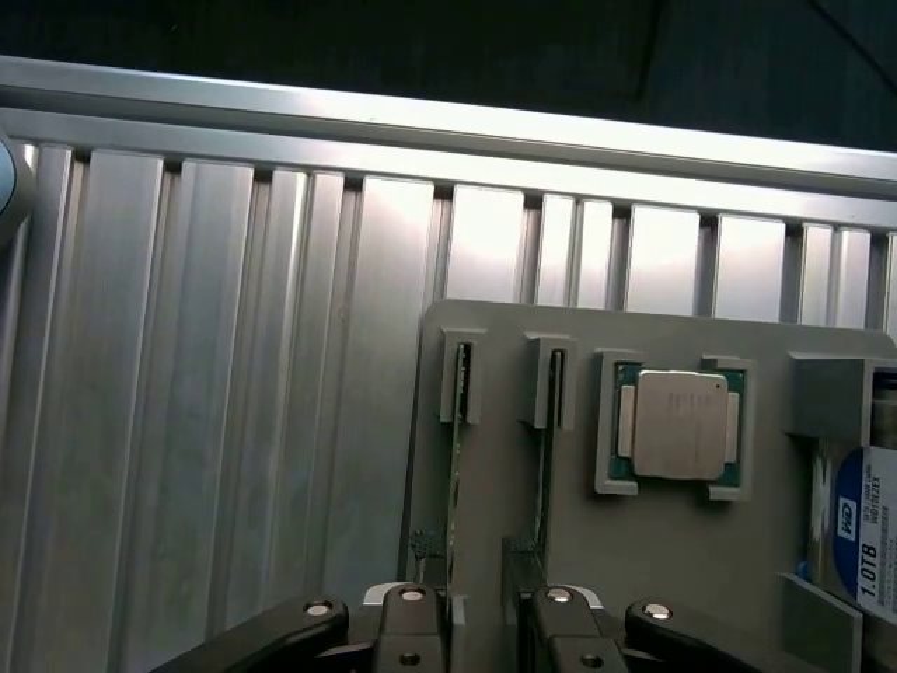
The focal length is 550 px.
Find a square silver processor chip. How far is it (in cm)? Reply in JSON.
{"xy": [680, 405], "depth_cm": 22.1}
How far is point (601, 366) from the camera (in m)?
0.23
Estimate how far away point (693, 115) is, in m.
1.14
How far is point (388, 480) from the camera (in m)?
0.23
